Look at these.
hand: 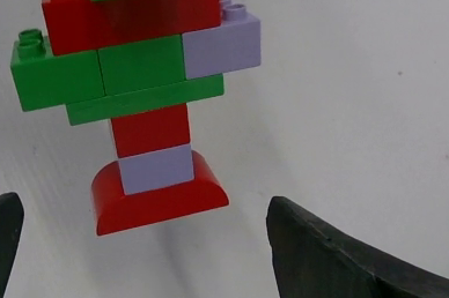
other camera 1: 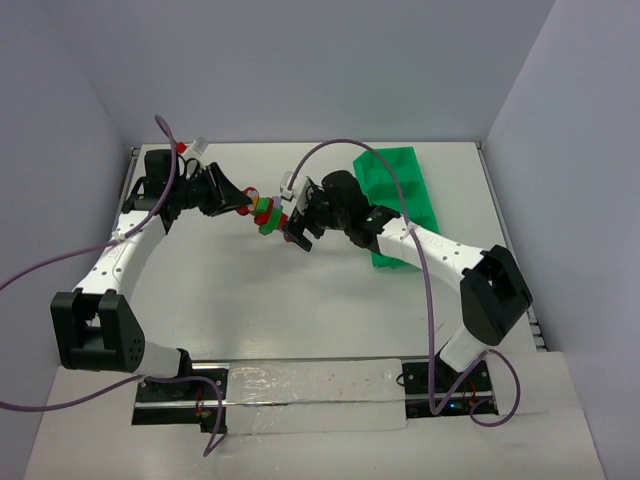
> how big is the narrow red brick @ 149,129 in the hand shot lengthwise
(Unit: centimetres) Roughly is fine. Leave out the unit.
3
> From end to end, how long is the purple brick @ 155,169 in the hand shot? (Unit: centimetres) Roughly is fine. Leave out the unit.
3
